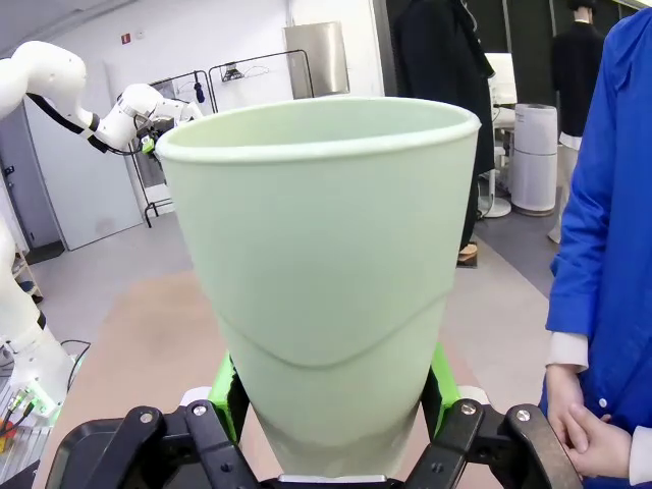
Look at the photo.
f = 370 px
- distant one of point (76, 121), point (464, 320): Point (464, 320)
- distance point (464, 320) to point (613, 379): 1.497m
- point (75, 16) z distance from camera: 2.653m
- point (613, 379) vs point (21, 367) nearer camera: Point (613, 379)
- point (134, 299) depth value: 0.685m
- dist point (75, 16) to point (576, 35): 4.444m
